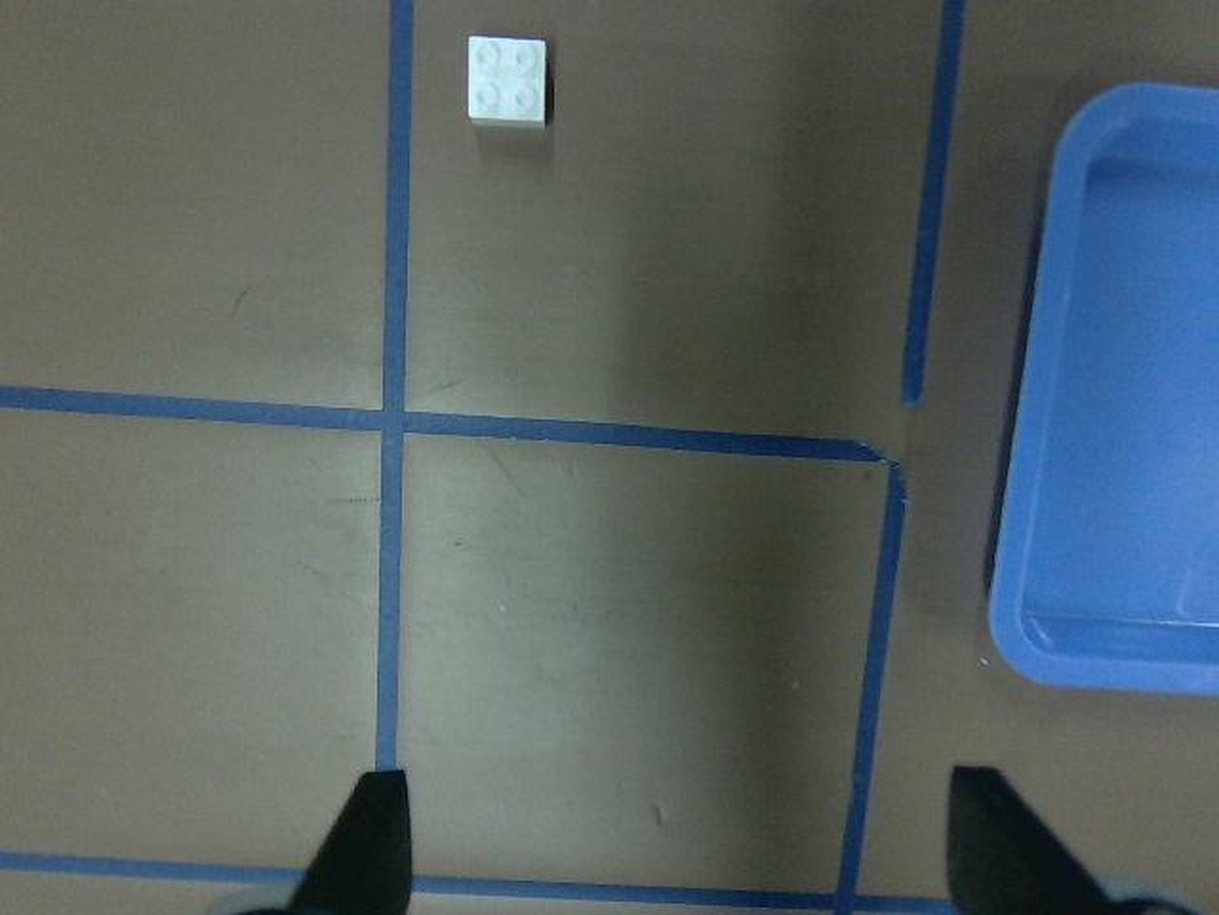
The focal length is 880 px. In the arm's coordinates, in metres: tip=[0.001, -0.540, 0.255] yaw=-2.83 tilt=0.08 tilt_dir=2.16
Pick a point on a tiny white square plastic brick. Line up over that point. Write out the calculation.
Tiny white square plastic brick: at (505, 65)
Spot straight below the gripper: (627, 478)
Error right in the image ~ -0.051 m
Error up in the image ~ 0.182 m
Image right, in the arm's axes = (cos(yaw), sin(yaw)) = (cos(-2.83), sin(-2.83)) = (-0.952, -0.307)
Image up, in the arm's axes = (-sin(yaw), cos(yaw)) = (0.307, -0.952)
Move = error right * image right + error up * image up = -0.051 * (-0.952, -0.307) + 0.182 * (0.307, -0.952) = (0.104, -0.158) m
Goal = tip + move = (0.001, -0.540) + (0.104, -0.158) = (0.105, -0.698) m
Length of the move = sqrt(0.104**2 + (-0.158)**2) = 0.189 m
Lined up to begin with (within 0.02 m)? 0.189 >= 0.02, so no
